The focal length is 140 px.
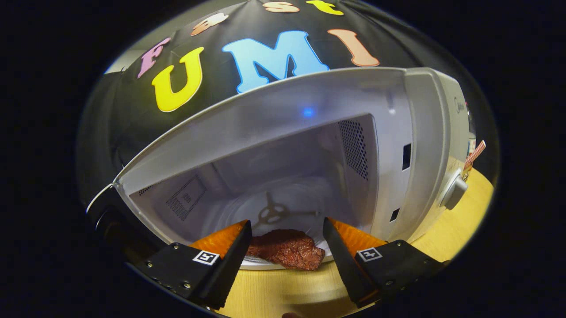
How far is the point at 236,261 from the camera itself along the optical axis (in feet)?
0.274

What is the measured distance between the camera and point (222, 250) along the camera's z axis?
0.080 metres

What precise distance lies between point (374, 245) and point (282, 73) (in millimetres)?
551

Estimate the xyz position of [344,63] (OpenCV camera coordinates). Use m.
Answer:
(0.221, -0.445, 0.389)

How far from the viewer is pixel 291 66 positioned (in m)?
0.398

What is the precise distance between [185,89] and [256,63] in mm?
299

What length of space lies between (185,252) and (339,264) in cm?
11.0

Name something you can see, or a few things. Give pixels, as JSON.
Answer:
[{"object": "glass turntable", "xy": [292, 198]}, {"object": "round knob", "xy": [453, 192]}, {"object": "dark door", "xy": [110, 221]}, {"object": "white microwave", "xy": [424, 132]}, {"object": "checked tag", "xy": [476, 155]}, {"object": "wooden table", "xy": [283, 292]}]

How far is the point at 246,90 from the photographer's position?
1.394 feet

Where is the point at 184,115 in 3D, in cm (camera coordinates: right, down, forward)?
(-39.5, -21.6, 42.4)

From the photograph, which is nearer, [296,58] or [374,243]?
[374,243]

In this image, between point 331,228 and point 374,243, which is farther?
point 331,228

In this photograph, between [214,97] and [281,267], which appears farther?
[214,97]

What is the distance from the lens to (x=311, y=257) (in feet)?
0.447

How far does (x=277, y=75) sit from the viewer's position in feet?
1.349

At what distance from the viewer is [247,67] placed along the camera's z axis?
388 mm

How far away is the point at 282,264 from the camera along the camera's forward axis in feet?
0.447

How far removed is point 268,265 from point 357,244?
0.449 feet
